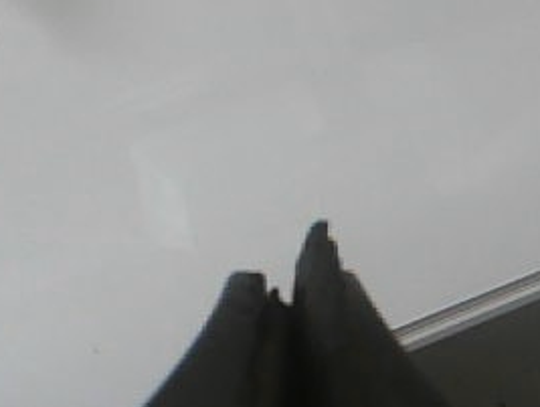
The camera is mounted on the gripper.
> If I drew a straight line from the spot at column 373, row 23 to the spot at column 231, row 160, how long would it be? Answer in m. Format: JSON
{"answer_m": 0.084}
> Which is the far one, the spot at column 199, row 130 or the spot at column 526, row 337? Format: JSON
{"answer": "spot at column 526, row 337"}
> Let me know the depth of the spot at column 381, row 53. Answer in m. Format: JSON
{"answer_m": 0.416}
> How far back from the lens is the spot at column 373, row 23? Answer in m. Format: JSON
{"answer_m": 0.407}
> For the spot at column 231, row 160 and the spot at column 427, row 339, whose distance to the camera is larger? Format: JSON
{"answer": "spot at column 427, row 339"}
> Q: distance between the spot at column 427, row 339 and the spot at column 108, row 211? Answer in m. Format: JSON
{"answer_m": 0.191}
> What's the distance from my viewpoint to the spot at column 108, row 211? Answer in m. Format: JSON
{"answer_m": 0.418}
